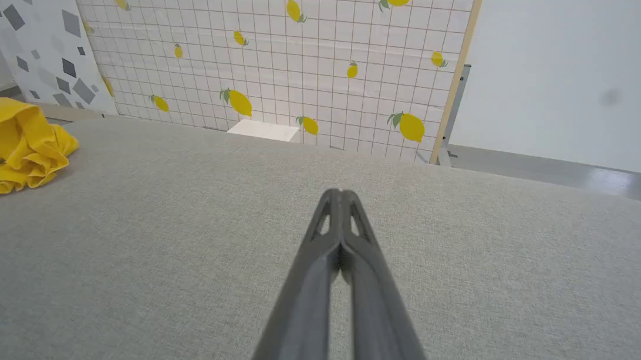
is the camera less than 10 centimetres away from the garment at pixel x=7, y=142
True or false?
False
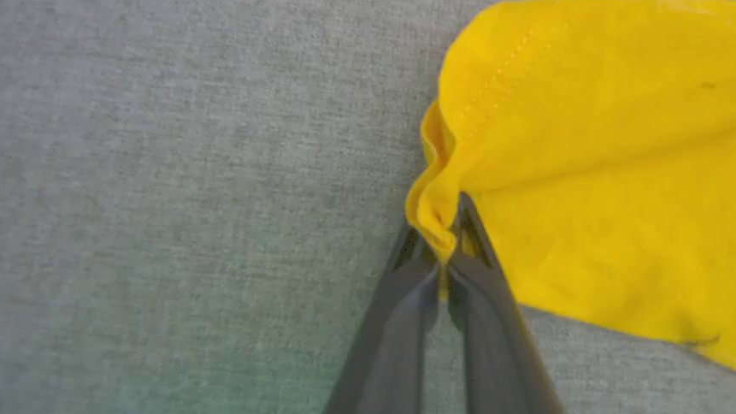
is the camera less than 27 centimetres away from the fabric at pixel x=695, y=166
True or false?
True
